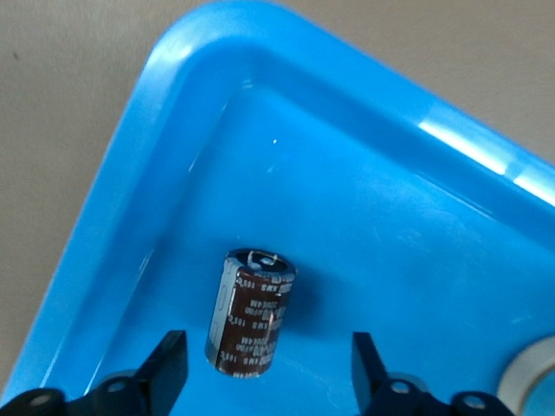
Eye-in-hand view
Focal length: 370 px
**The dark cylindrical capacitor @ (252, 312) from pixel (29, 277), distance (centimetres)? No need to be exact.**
Approx. 11 centimetres

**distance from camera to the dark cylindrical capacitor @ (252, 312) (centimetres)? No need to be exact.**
Approx. 14 centimetres

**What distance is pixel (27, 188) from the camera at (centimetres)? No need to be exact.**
Approx. 17 centimetres

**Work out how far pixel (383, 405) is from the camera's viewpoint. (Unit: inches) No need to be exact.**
Approx. 4 inches

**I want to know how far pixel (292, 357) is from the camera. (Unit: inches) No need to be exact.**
Approx. 7 inches

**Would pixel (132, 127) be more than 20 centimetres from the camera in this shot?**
Nope

